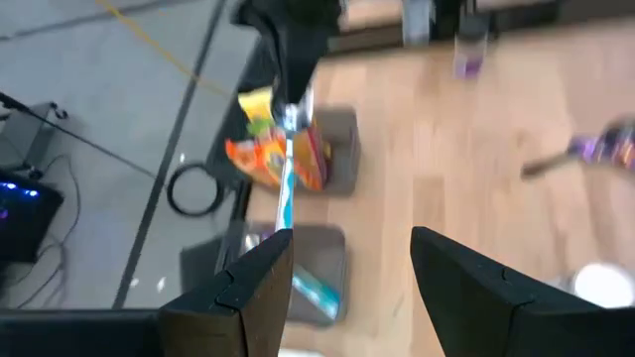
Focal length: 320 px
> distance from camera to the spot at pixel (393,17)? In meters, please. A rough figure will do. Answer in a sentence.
The depth of the spot at pixel (393,17) is 0.68 m.
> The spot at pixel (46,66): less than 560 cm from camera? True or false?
True
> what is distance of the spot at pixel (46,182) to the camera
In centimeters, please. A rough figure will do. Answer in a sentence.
The spot at pixel (46,182) is at a depth of 221 cm.
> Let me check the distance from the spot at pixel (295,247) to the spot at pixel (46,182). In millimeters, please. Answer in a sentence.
Taking depth into account, the spot at pixel (295,247) and the spot at pixel (46,182) are 2500 mm apart.
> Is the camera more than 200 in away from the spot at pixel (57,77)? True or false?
False
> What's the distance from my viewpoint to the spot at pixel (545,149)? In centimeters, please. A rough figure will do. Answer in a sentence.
The spot at pixel (545,149) appears at a camera distance of 48 cm.
